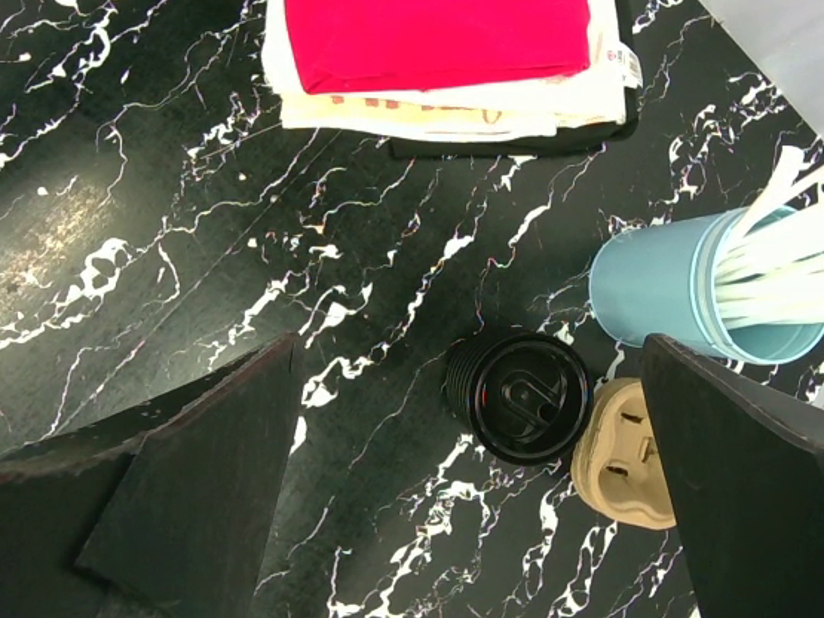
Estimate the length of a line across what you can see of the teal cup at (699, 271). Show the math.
Physical size ≈ 9.7 cm
Opposite edges: (690, 220), (716, 355)
Size in the image = sqrt((716 - 690)^2 + (355 - 220)^2) = 137 px
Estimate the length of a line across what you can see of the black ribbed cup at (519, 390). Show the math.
Physical size ≈ 8.5 cm
Opposite edges: (475, 431), (569, 347)
Size in the image = sqrt((569 - 475)^2 + (431 - 347)^2) = 126 px
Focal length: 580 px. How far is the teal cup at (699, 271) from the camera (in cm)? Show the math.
Distance = focal length * physical size / size in the image = 580 * 9.7 / 137 = 41.1 cm
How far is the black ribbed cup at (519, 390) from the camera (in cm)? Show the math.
Distance = focal length * physical size / size in the image = 580 * 8.5 / 126 = 39.1 cm
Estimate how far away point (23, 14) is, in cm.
38.7
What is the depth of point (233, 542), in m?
0.11
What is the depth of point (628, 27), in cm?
49.8
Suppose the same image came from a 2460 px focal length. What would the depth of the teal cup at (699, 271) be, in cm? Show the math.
Distance = focal length * physical size / size in the image = 2460 * 9.7 / 137 = 174.2 cm
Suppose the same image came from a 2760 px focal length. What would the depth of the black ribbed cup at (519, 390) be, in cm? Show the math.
Distance = focal length * physical size / size in the image = 2760 * 8.5 / 126 = 186.2 cm
